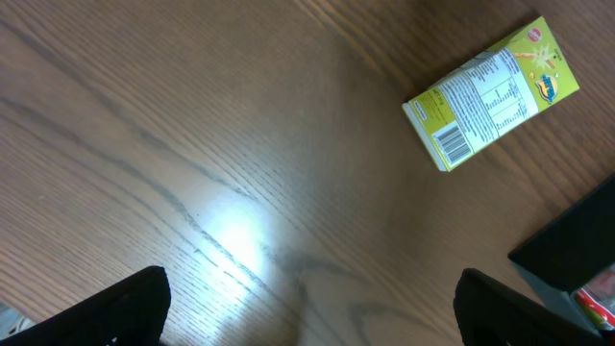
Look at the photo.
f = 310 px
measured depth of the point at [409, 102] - 296 millimeters
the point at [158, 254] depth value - 342 millimeters
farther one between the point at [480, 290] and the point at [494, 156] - the point at [494, 156]
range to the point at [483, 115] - 291 millimeters
